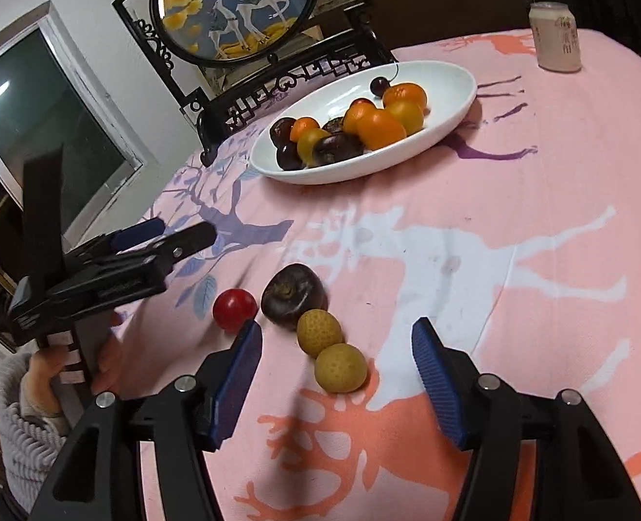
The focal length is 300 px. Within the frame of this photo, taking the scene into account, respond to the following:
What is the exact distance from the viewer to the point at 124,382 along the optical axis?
0.741 feet

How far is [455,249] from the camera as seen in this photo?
6.34 inches

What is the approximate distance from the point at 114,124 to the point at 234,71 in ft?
2.159

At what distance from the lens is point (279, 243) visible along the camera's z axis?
0.793 ft

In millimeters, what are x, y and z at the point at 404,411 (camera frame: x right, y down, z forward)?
(36, 68, 117)

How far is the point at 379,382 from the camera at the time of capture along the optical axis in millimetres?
134

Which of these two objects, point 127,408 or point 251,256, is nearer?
point 127,408

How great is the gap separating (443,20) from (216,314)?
1166mm

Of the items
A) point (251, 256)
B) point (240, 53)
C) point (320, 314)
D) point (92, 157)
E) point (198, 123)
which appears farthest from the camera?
point (92, 157)

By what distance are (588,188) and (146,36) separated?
0.677m

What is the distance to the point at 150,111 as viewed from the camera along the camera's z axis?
112.7 cm

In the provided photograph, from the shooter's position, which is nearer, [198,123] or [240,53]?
[240,53]

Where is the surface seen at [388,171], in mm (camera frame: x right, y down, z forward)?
(56, -73, 235)

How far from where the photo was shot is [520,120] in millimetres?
199

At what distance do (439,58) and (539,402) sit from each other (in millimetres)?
502

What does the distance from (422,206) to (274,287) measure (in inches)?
4.45

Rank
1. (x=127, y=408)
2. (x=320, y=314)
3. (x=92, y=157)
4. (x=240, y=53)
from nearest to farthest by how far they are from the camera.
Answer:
(x=127, y=408) → (x=320, y=314) → (x=240, y=53) → (x=92, y=157)

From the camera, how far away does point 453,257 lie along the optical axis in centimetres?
15.8

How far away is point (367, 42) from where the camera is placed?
40.6 centimetres

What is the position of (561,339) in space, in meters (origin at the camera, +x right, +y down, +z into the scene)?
(0.108, 0.037, 0.099)

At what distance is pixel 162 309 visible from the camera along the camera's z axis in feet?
0.875

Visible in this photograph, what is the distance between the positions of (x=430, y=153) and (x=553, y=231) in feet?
0.417
